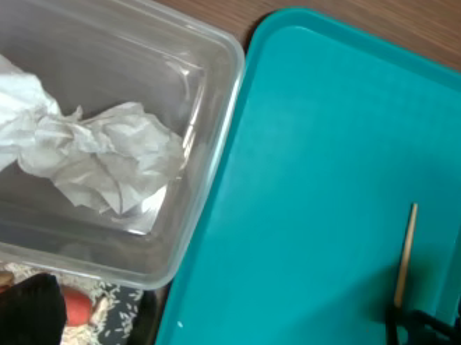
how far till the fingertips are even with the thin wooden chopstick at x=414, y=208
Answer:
330mm
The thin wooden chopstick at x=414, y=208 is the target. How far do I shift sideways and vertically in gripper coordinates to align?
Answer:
right by 141mm, down by 207mm
